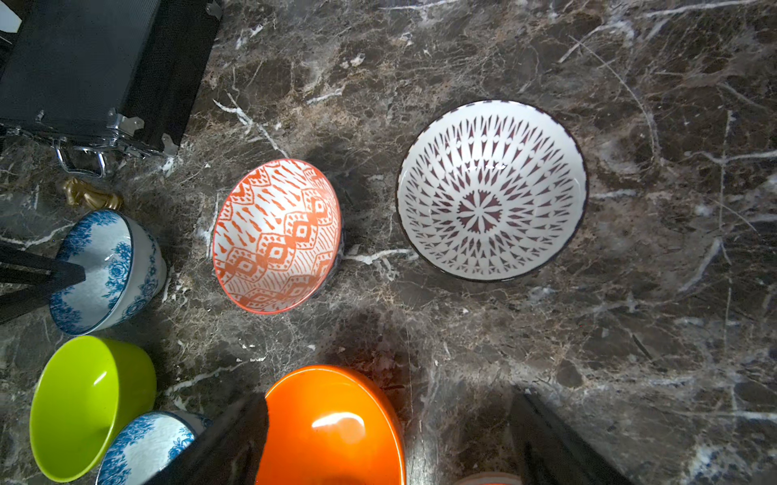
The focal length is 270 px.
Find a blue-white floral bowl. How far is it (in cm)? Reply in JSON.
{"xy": [109, 245], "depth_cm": 30.3}
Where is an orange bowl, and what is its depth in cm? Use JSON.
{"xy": [333, 435], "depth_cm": 21.6}
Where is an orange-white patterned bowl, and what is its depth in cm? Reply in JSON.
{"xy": [279, 223], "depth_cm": 26.2}
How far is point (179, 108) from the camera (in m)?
0.338
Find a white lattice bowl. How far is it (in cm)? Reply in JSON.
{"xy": [492, 190], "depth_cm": 21.7}
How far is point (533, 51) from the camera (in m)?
0.244
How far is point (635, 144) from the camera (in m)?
0.208
